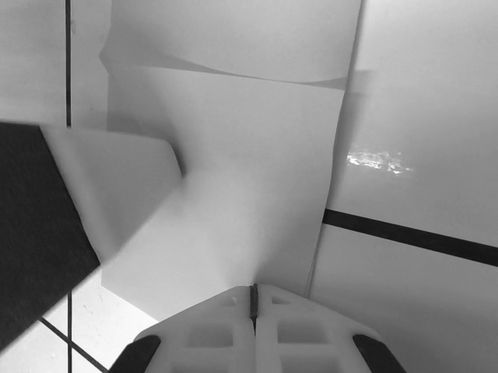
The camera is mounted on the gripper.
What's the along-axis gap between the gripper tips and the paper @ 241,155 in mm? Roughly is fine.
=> around 19mm
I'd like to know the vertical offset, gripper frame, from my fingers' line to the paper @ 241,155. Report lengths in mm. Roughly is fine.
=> up: 40mm
